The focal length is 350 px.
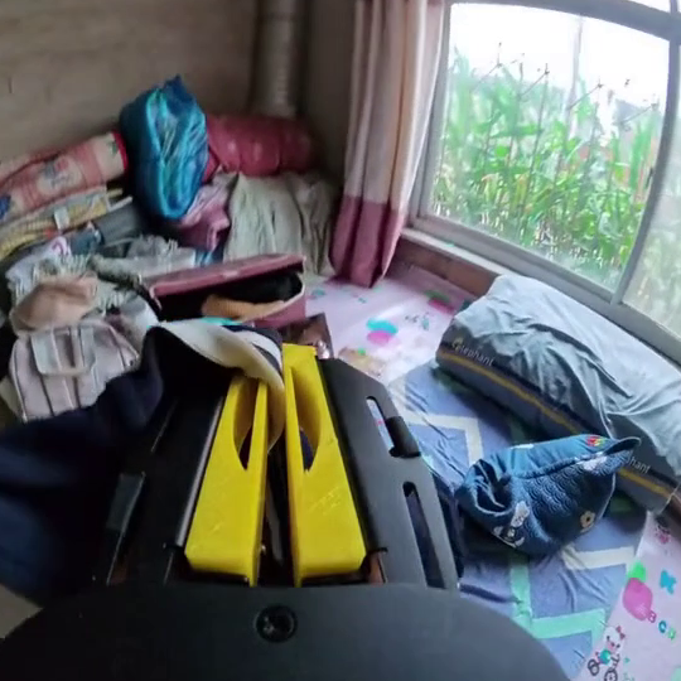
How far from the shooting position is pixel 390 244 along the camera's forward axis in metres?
1.870

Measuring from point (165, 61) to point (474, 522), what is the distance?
7.928 feet

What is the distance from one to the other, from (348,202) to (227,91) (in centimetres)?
103.4

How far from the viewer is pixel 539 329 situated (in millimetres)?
1127

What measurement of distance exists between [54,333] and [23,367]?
140mm

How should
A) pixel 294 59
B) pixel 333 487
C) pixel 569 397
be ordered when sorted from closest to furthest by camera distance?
pixel 333 487, pixel 569 397, pixel 294 59

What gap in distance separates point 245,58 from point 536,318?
2155 mm

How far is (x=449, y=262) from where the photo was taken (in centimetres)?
181.1

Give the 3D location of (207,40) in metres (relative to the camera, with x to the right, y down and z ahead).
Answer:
(-0.685, -1.767, 1.550)

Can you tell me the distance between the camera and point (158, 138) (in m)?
1.204

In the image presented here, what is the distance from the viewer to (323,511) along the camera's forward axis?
6.8 cm

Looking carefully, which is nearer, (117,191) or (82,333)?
(82,333)

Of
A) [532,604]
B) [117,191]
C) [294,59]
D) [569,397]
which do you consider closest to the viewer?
[532,604]

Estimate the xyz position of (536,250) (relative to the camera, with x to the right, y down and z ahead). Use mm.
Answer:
(1075, -479, 1774)

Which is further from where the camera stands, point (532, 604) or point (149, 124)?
point (149, 124)

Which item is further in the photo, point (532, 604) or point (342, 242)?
point (342, 242)

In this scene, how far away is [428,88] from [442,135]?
1.028 feet

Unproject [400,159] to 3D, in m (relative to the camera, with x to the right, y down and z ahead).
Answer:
(0.331, -0.913, 1.695)

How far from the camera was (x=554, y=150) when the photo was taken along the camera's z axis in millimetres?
1513

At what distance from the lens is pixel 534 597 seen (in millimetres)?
616

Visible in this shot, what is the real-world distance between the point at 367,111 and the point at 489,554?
6.166 ft

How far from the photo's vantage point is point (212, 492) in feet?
0.220

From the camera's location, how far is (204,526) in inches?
2.38
